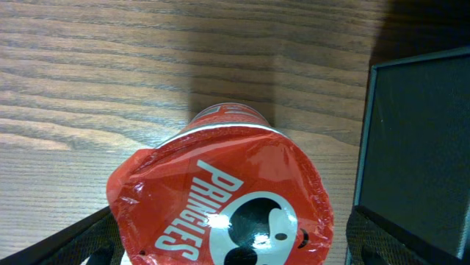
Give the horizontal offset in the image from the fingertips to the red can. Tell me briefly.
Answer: It comes to 0.5 cm to the left.
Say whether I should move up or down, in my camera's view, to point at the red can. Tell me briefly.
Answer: Shift up.
